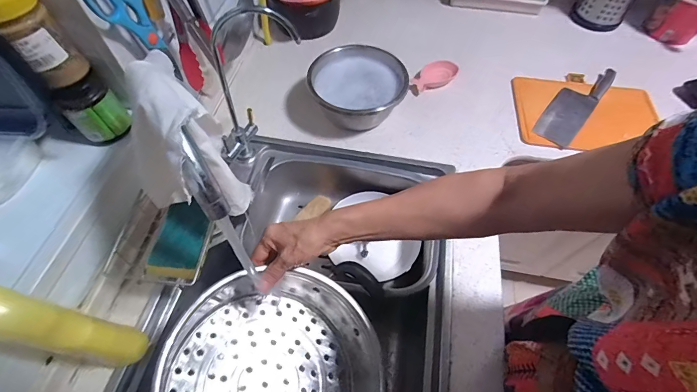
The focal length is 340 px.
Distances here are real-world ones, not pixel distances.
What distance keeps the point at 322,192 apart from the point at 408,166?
0.20 m

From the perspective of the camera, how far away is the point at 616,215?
27.7 cm

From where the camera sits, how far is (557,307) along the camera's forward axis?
1.430ft

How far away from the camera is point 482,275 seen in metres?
0.55

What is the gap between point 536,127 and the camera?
71.7cm

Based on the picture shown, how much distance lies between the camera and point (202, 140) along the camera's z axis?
324 millimetres

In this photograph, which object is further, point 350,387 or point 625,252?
point 350,387

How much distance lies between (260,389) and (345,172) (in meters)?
0.40

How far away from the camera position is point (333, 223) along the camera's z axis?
400 mm

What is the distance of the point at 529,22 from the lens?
929 mm

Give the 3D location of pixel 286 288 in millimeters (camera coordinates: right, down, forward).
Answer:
(-94, 139, 517)

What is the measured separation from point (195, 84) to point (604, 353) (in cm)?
66.4

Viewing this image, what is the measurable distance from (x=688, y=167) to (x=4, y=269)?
707 mm

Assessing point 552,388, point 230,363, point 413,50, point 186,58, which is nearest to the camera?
point 552,388

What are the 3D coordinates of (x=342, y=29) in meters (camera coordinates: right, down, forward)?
(-0.017, -0.476, 0.977)

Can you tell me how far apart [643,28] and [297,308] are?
1075mm

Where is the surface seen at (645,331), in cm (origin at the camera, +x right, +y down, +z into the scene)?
(21.2, 9.7, 24.4)

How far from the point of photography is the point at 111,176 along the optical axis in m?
0.51

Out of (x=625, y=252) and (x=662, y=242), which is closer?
(x=662, y=242)

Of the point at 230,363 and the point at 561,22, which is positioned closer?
the point at 230,363

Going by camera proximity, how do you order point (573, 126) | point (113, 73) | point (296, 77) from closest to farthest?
1. point (113, 73)
2. point (573, 126)
3. point (296, 77)

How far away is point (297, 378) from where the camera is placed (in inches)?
18.23

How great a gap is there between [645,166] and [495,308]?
1.131 feet
